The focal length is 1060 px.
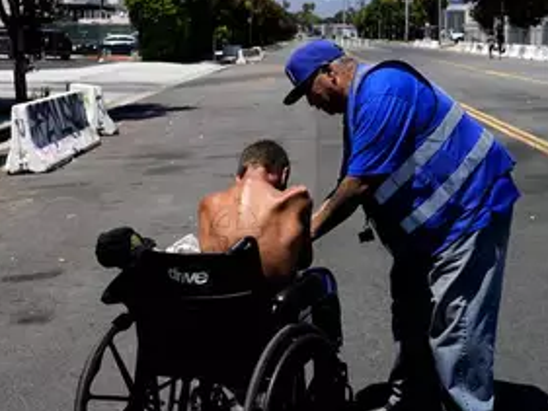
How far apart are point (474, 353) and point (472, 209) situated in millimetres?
566

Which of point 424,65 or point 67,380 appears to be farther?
point 424,65

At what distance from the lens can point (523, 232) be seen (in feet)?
29.0

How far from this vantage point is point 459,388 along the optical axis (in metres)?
4.21

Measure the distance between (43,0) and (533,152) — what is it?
14203 mm

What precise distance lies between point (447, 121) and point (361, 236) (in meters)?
0.67

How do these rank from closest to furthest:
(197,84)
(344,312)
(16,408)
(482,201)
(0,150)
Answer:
(482,201) → (16,408) → (344,312) → (0,150) → (197,84)

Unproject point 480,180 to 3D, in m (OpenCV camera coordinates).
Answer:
(0.80, -0.10, 4.09)

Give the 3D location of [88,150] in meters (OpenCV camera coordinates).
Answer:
(-2.90, -0.86, 16.69)

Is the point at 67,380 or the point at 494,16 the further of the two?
the point at 494,16

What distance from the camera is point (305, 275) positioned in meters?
4.01

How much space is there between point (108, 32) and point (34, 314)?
69.9m

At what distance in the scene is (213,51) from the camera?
68411mm

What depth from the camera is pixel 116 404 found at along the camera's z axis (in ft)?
16.8

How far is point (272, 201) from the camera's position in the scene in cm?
396

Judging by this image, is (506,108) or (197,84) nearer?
(506,108)

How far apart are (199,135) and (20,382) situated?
1313 centimetres

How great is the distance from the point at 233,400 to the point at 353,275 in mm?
3195

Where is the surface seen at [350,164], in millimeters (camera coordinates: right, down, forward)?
(284, -153, 3971)

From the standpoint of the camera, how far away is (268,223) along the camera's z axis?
3.94 m

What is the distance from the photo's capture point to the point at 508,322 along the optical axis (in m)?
6.22

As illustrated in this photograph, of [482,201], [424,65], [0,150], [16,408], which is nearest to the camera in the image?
[482,201]

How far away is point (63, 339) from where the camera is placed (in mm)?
6210
